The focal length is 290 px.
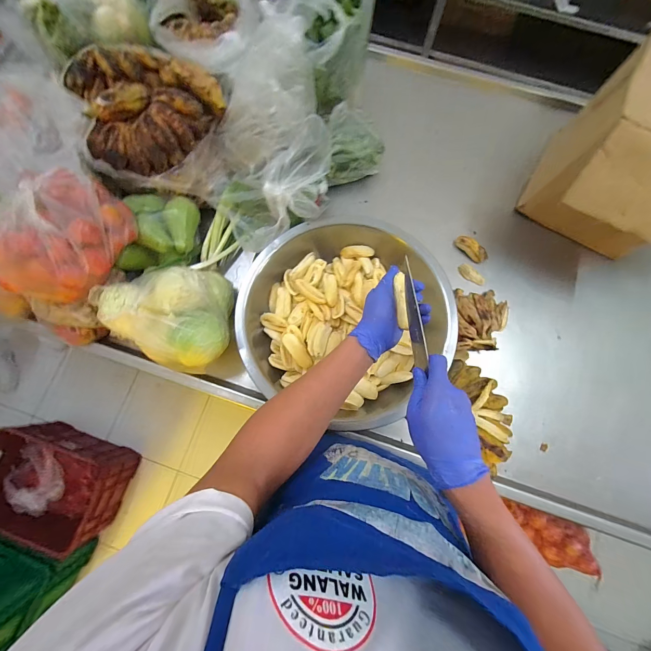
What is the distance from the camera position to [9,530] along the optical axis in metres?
0.997

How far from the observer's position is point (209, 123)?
690 mm

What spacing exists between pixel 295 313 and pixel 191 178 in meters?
0.399

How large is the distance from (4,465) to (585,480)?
183.8 cm

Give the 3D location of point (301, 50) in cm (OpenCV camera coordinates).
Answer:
(-4.7, -54.7, 57.5)

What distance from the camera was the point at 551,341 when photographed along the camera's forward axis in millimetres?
712

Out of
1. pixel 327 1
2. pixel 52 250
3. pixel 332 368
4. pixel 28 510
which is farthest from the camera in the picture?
pixel 28 510

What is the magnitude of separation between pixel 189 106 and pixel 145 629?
2.666 feet

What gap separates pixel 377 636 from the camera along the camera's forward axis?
189mm

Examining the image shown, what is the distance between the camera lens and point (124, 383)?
1353 mm

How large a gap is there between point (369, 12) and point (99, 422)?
1.712 metres

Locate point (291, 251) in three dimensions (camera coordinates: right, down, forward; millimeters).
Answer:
(-81, -177, 694)

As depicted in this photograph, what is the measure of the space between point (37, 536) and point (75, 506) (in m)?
0.116

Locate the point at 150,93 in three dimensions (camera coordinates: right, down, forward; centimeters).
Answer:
(-36.9, -48.9, 61.0)

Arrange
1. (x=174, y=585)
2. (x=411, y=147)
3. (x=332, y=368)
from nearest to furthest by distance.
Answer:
(x=174, y=585) < (x=332, y=368) < (x=411, y=147)

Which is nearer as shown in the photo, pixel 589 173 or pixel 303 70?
pixel 589 173

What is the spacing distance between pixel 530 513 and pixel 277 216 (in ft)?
3.881

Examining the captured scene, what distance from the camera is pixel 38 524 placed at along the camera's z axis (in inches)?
40.84

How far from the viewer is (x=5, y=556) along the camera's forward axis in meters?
0.948

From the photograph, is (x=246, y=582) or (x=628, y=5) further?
(x=628, y=5)

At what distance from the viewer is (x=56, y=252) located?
1.683ft

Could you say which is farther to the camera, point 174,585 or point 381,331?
point 381,331

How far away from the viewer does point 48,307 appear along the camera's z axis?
1.907 feet
